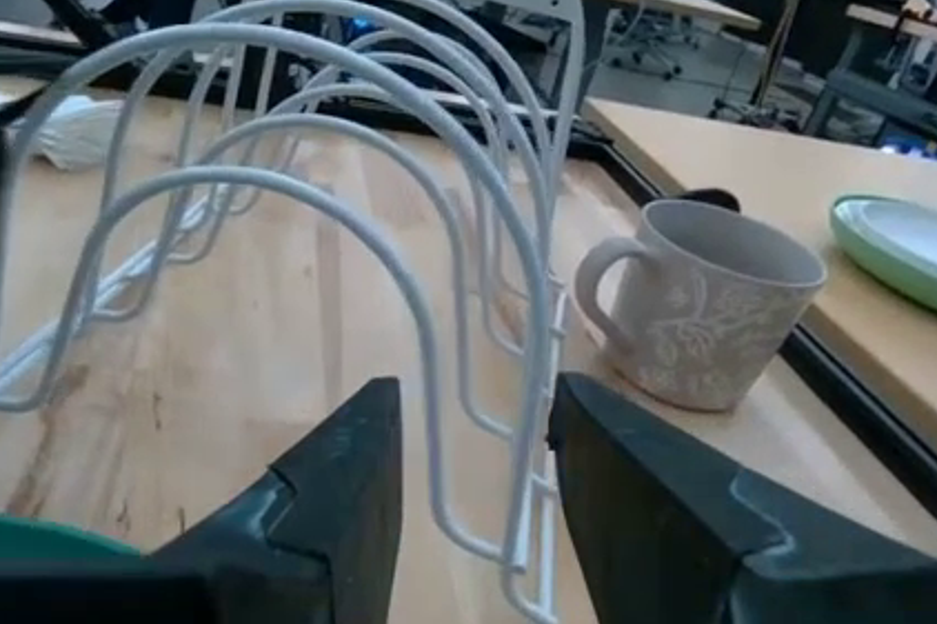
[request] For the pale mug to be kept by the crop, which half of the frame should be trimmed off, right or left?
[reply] left
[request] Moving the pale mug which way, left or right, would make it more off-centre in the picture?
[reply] right
